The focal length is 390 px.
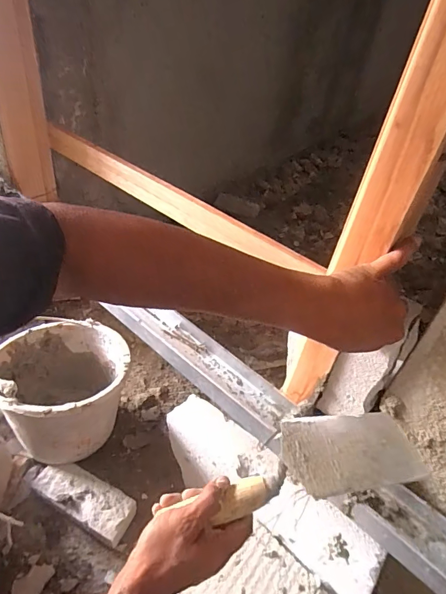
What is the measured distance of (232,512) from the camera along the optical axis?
1.401ft

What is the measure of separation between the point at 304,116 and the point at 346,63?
0.293 meters

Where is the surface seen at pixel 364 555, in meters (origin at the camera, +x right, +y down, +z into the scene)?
(0.185, 0.337, 0.564)

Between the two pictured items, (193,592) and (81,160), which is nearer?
(193,592)

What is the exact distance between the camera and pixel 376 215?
0.383 meters

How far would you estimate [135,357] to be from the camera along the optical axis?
101.5 cm

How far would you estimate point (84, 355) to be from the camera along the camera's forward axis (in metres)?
0.879

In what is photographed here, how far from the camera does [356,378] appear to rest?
0.504m

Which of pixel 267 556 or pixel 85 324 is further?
pixel 85 324

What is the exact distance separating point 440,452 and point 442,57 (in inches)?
16.65

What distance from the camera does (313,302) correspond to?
339 millimetres

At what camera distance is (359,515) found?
49.8cm

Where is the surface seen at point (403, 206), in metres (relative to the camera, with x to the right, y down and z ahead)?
(0.165, -0.085, 0.358)

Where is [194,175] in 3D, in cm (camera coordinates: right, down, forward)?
(-12.3, -52.4, 161.5)

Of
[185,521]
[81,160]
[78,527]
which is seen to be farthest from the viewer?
[81,160]

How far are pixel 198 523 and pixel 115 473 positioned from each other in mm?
471

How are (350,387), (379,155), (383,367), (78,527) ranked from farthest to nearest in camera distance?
(78,527)
(350,387)
(383,367)
(379,155)

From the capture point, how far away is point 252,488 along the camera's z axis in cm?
43.2

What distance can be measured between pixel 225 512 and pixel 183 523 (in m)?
0.051

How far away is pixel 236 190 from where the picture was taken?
1.693 meters

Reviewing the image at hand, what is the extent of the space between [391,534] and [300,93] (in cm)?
169.5

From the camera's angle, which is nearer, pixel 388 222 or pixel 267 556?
pixel 388 222

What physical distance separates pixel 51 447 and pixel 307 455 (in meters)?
0.523
